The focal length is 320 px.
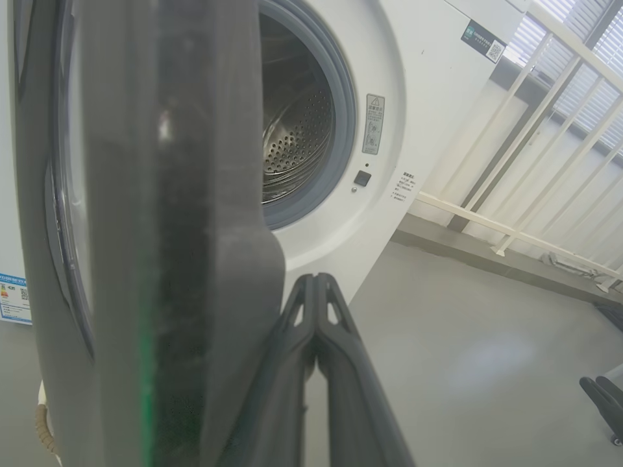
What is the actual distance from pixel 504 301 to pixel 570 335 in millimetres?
351

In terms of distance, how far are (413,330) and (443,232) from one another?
2.524 feet

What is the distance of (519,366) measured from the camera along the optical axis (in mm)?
1048

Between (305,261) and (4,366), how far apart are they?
492mm

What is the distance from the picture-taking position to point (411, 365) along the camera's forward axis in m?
0.846

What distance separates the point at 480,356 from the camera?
3.298 feet

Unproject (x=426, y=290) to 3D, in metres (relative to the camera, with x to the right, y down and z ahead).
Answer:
(0.436, 0.217, 1.202)

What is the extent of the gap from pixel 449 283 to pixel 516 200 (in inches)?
24.86

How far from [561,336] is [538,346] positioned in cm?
25.7

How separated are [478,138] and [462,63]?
42.75 inches

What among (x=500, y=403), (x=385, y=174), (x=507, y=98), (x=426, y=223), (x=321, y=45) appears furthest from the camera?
(x=426, y=223)

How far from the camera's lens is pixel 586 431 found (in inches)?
36.01

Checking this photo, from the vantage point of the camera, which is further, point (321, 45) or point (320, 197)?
point (320, 197)

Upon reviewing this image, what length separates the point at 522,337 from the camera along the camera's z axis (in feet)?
3.950

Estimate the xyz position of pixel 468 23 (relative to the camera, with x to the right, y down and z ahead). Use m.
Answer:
(0.182, -0.244, 0.354)

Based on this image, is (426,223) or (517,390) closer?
(517,390)

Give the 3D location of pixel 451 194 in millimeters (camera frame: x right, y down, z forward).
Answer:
(654, -182, 1469)

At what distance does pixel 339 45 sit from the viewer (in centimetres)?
37.1

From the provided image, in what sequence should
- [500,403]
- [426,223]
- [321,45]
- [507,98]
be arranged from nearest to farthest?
[321,45] → [500,403] → [507,98] → [426,223]

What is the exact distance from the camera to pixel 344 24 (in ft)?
1.168

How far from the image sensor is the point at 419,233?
1.447m

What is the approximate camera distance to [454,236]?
1598 millimetres
